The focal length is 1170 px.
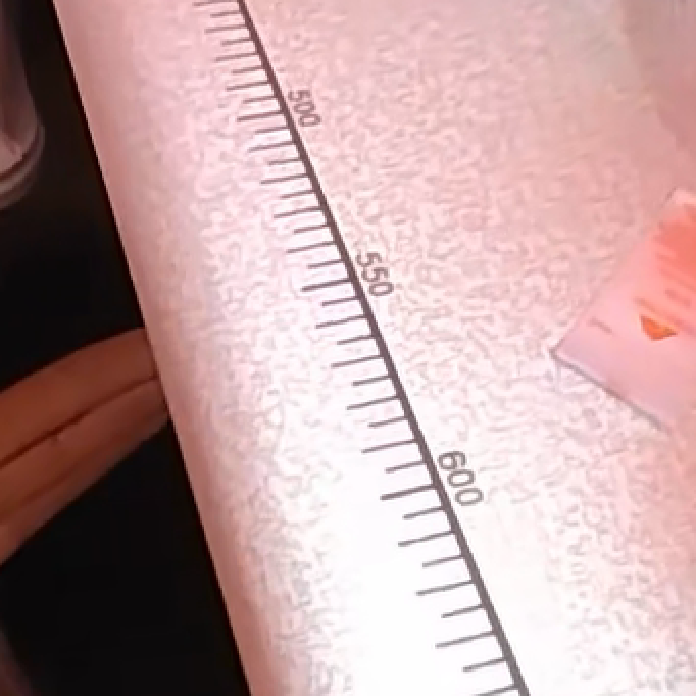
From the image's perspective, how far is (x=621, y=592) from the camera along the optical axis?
8.88 inches

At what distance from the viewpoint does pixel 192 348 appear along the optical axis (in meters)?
0.26

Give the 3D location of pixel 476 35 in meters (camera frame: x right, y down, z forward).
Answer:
(0.032, -0.079, 0.301)

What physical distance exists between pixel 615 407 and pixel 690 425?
0.01 m

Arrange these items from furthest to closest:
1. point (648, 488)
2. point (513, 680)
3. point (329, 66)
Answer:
point (329, 66) > point (648, 488) > point (513, 680)

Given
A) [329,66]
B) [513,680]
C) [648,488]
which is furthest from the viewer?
[329,66]

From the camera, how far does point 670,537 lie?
23.3cm

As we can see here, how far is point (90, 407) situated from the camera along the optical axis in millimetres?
591

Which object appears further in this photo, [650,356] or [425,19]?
[425,19]

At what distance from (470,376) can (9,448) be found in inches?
17.02

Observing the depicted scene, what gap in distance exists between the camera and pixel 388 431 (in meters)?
0.24

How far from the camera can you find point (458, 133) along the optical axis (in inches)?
11.14

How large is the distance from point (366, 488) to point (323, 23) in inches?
5.01

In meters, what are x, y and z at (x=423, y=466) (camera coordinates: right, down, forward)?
(0.015, 0.023, 0.235)

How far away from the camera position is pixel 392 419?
0.24 m

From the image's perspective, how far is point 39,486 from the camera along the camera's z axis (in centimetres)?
61.7

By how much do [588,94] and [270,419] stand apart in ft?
0.39

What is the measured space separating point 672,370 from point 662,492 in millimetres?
28

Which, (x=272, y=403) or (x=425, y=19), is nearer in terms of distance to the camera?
(x=272, y=403)

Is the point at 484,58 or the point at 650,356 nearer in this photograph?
the point at 650,356

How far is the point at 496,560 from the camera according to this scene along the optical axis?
226 mm

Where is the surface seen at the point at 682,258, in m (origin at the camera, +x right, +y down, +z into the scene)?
(0.072, -0.020, 0.267)

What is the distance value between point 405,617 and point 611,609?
0.04 metres
